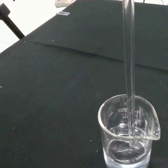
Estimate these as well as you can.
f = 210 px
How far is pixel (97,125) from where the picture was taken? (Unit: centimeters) ~36.4 cm
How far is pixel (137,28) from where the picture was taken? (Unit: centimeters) ~59.7 cm
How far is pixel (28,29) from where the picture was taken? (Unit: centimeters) ~227.8 cm
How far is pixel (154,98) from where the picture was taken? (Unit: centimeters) ~39.3 cm
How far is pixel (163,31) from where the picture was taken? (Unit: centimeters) ~56.6 cm
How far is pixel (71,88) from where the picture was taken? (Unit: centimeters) ~44.1 cm
